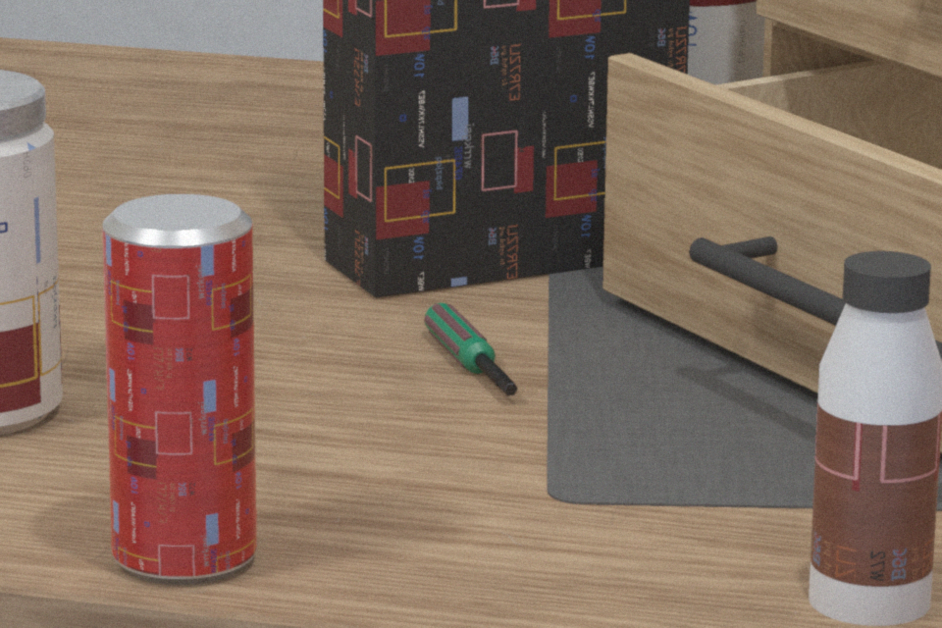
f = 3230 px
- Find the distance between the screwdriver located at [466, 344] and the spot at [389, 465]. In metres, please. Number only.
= 0.11
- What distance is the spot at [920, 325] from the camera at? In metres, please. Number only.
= 1.12
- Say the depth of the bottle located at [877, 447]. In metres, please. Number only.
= 1.12
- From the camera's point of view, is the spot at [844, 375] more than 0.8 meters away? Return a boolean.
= True
